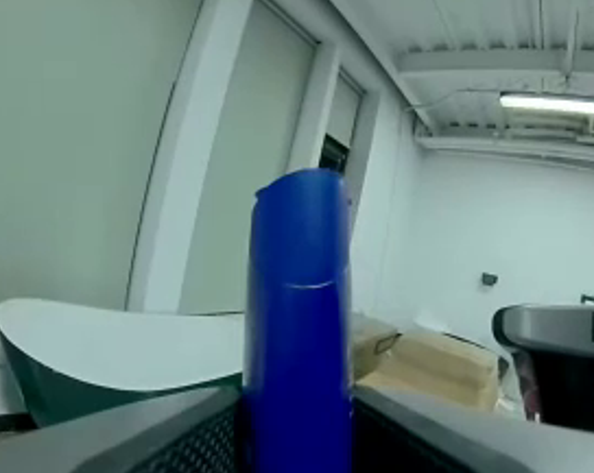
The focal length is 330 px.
How much further from the lens than the bottle at <298, 426> is the tub at <112, 352>? (Unit: mm)
Answer:
~1073 mm
what is distance of the surface at <169, 131> to the camera
(Unit: mm)
Answer:
~1588 mm
What's the depth to the surface at <9, 319>? (Unit: mm)
Answer:
~832 mm
Please determine how far apart the tub at <112, 352> and the bottle at <298, 426> are. (Unit: mm)
Answer:
~1356 mm
How far apart are the surface at <402, 35> and the surface at <407, 304> in real space, point to point? (Unit: mm)
Answer:
~3038 mm
